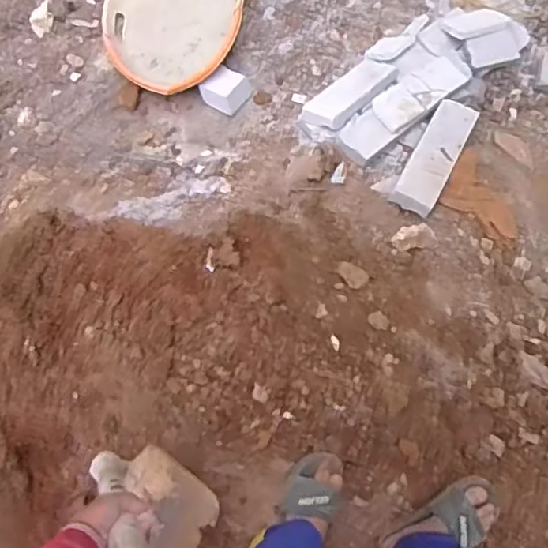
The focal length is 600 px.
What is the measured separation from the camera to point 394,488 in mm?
1420

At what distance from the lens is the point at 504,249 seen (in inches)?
59.61

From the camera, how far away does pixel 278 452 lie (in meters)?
1.422

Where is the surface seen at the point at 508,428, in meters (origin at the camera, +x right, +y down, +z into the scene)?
(0.538, 0.348, 1.448)

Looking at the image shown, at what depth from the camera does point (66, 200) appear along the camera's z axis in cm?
151.0

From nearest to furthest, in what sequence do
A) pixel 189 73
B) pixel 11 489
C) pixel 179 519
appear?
pixel 179 519 → pixel 11 489 → pixel 189 73

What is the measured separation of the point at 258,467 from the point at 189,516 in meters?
0.233

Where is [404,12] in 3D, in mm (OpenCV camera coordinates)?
(388, -779, 1712)

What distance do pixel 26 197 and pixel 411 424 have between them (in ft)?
3.615

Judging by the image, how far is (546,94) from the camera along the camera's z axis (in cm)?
172.3

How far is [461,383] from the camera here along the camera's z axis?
1.476 meters

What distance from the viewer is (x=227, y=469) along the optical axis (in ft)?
4.689

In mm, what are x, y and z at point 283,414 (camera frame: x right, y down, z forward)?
(20, 316, 1440)

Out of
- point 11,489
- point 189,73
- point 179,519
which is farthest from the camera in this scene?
point 189,73

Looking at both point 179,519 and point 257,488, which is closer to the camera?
point 179,519

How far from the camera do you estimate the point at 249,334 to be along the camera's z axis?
4.785ft

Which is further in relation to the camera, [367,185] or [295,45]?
[295,45]

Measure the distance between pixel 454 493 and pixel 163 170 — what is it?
3.408 ft

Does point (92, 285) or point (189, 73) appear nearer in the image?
point (92, 285)

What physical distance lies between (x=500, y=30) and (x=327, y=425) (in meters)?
1.175

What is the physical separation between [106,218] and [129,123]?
32.1 cm

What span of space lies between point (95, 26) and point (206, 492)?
126.8 cm

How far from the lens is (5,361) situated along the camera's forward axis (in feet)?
4.711
